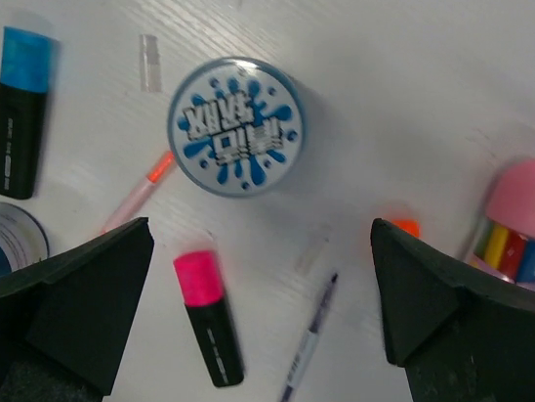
end effector approach offset of the orange-pink pen ... 7 cm.
jaw tip to the pink-capped highlighter seen at [198, 272] distance ... 12 cm.
the orange-pink pen horizontal side vs hand ... Left.
